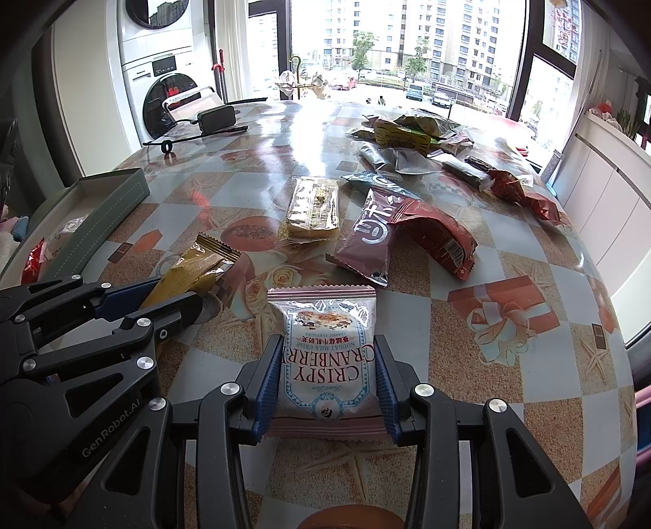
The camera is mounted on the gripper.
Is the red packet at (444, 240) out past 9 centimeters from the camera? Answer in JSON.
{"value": true}

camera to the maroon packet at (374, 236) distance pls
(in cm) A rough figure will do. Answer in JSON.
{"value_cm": 15}

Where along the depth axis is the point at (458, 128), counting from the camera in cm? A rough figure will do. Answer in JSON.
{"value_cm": 33}

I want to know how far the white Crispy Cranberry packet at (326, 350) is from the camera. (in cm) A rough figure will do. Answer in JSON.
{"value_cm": 10}

